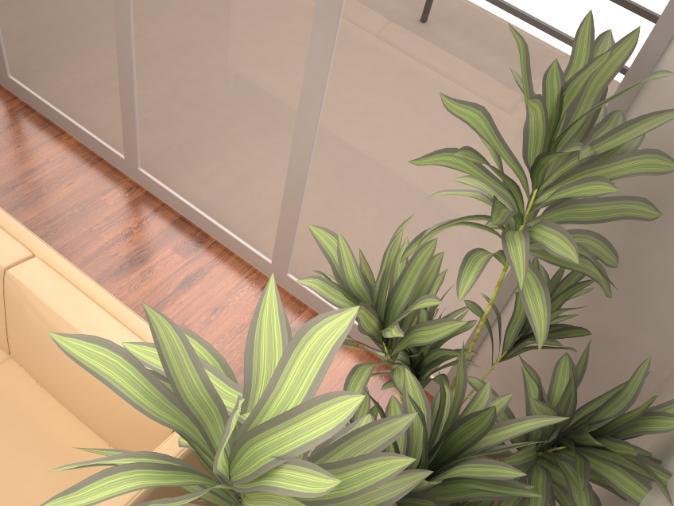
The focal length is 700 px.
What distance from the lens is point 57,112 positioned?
3940 mm

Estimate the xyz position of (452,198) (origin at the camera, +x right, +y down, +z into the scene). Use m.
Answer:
(0.42, -0.19, 2.60)

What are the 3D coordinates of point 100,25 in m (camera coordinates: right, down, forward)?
(-1.08, -1.03, 3.30)

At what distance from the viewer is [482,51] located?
223cm

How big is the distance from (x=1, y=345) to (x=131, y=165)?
1451mm

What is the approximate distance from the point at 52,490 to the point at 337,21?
6.09ft

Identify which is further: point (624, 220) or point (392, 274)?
point (624, 220)

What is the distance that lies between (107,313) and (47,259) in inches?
12.9

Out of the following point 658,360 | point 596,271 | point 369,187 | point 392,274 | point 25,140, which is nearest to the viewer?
point 596,271

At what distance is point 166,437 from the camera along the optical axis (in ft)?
7.19

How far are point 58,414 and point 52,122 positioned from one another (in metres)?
2.16

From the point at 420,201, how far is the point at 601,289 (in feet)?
2.36

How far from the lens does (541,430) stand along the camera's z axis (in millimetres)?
1779

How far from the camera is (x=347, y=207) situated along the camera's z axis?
9.70 ft

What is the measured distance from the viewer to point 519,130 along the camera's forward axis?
90.3 inches

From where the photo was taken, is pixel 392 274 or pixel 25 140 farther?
pixel 25 140

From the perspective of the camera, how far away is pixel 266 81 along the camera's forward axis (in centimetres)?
285

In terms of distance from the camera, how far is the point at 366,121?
2.65 metres

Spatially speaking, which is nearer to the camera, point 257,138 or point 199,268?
point 257,138

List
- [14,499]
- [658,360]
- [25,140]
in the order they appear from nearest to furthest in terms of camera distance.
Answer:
[14,499] < [658,360] < [25,140]

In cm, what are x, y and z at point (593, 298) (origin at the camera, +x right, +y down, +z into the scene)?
(89, 16, 247)

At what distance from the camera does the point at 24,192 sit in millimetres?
3666

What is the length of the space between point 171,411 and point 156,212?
9.40 ft
